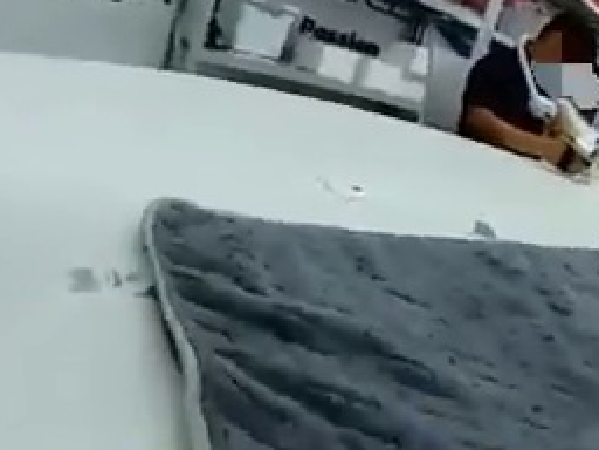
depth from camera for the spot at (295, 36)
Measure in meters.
Roughly 2.745 meters.
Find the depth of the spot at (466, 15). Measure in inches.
94.4 inches.
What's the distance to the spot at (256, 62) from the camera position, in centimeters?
The depth is 212.3 centimeters.
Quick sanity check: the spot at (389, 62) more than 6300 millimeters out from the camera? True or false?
false
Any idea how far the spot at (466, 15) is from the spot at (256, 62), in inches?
Just about 47.1 inches.
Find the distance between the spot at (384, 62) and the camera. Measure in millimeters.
Approximately 2428 millimeters.
